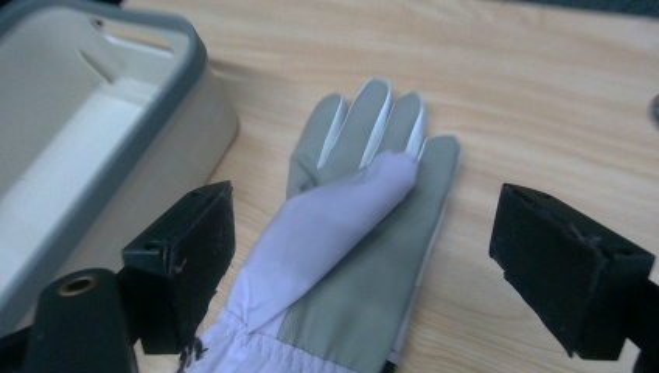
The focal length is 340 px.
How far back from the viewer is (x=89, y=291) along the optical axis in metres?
0.060

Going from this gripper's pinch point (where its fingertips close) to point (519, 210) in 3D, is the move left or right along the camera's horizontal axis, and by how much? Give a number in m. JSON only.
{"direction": "right", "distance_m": 0.038}

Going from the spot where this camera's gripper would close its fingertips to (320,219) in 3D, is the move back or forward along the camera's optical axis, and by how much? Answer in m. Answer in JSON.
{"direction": "forward", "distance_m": 0.081}

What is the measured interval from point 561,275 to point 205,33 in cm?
37.3

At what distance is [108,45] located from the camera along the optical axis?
11.34 inches

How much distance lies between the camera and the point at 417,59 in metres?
0.286

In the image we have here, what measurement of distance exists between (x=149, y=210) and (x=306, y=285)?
0.376 ft

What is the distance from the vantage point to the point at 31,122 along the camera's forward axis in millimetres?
297

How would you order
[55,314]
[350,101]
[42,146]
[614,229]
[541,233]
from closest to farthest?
[55,314], [541,233], [614,229], [350,101], [42,146]

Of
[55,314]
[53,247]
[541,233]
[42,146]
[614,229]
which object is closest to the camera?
[55,314]

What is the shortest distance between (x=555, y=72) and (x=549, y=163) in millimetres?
82

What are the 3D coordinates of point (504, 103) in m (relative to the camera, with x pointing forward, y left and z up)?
(0.253, -0.132, 0.062)

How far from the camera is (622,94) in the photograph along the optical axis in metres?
0.239

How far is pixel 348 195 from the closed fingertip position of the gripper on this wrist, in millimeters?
81

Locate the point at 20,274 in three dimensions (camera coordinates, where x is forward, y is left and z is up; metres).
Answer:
(0.156, 0.143, -0.041)

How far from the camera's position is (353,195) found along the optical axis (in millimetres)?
192

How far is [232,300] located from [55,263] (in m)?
0.089

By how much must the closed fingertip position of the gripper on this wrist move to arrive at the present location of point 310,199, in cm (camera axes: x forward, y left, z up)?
(9.2, 2.0, -0.2)

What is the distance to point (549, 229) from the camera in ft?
0.241

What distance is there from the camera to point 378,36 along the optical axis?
305mm

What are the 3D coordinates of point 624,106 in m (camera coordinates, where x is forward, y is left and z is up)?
(0.235, -0.207, 0.056)

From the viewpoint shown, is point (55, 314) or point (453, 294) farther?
point (453, 294)

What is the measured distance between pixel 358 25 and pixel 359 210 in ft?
0.684

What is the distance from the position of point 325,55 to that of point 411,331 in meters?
0.237

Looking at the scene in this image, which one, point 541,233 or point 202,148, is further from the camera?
point 202,148

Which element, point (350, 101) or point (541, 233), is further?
point (350, 101)

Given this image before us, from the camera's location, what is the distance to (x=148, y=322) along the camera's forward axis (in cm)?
6.8
